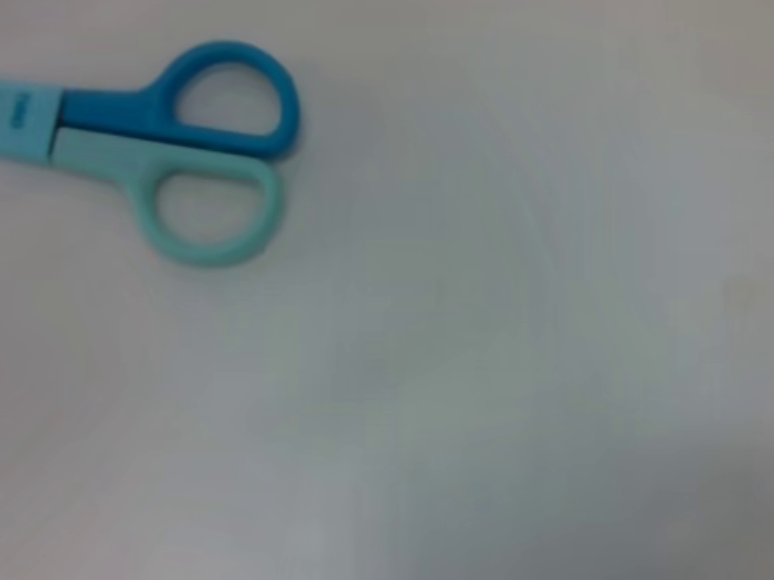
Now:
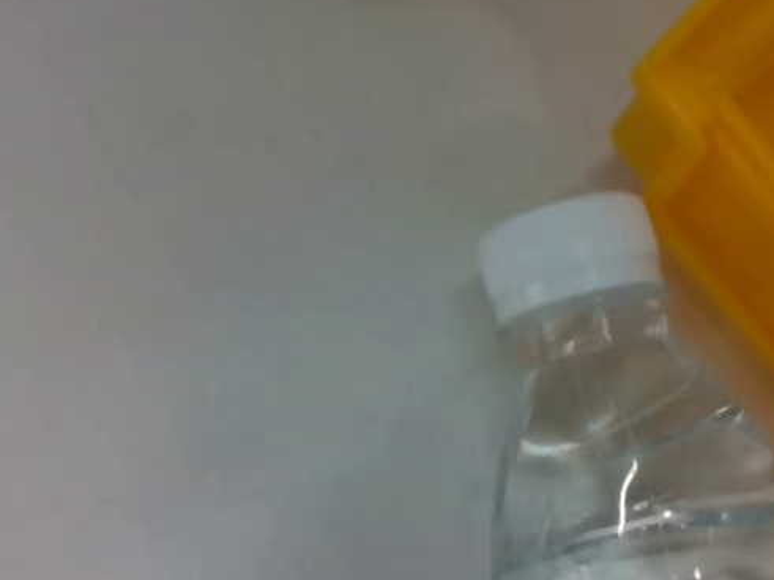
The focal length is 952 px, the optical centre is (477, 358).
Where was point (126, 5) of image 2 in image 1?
out of view
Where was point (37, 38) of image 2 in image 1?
out of view
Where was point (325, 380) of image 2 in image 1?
out of view
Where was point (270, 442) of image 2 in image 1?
out of view
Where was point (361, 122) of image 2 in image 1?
out of view
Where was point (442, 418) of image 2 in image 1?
out of view
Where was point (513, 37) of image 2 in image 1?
out of view
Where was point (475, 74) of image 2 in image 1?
out of view
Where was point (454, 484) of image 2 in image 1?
out of view
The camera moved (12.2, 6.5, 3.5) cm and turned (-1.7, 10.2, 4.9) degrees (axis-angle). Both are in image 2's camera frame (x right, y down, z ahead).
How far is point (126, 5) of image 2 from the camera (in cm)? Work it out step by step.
In image 1: out of view, so can't triangulate
Depth by eye ≈ 19.6 cm
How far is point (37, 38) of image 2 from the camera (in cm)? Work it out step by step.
In image 1: out of view, so can't triangulate
Depth by eye ≈ 19.2 cm
